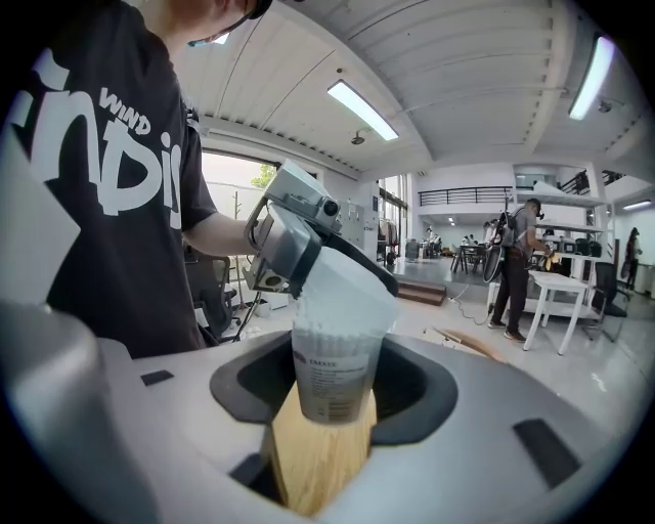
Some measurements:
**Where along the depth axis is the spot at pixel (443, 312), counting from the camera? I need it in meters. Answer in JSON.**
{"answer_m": 2.02}

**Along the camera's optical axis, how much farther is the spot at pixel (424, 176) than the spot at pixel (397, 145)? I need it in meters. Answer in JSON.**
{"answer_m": 2.70}

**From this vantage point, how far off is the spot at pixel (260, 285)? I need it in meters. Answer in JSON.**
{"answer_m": 0.16}

